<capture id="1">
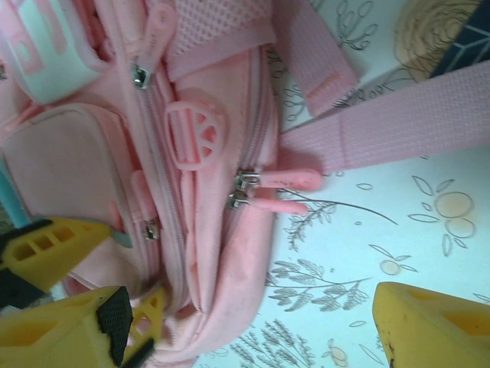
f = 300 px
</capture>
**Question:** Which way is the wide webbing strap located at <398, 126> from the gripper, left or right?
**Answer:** Right.

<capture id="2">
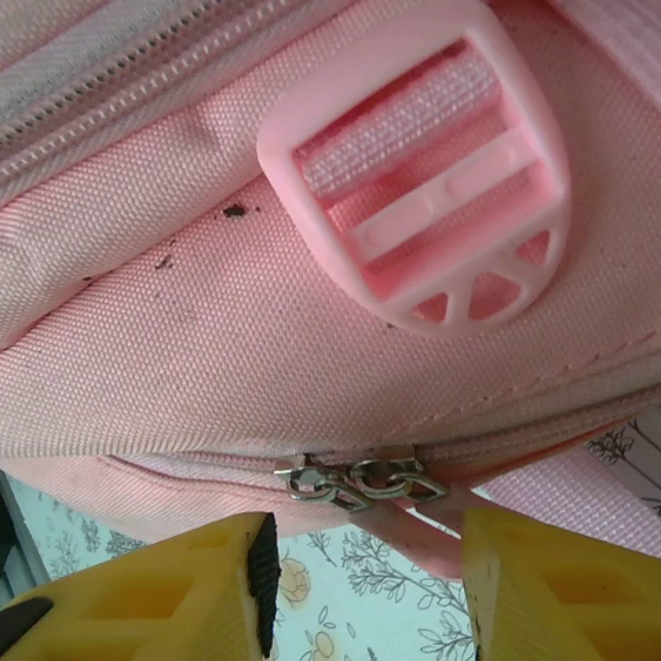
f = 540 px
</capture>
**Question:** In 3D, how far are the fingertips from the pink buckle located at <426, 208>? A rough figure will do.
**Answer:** 58 mm.

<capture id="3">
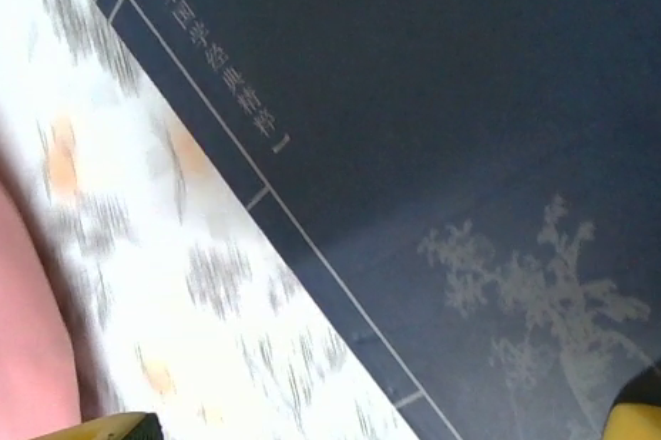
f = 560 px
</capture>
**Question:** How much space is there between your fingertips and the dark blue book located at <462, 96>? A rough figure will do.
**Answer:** 57 mm.

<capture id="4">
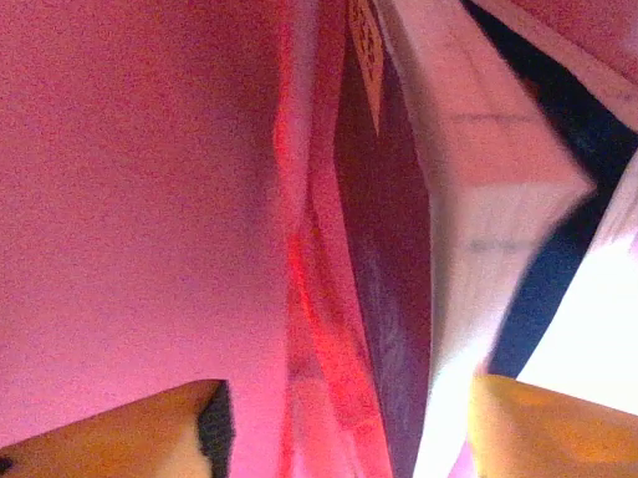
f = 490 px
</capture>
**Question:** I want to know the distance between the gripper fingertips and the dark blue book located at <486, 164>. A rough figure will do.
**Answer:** 51 mm.

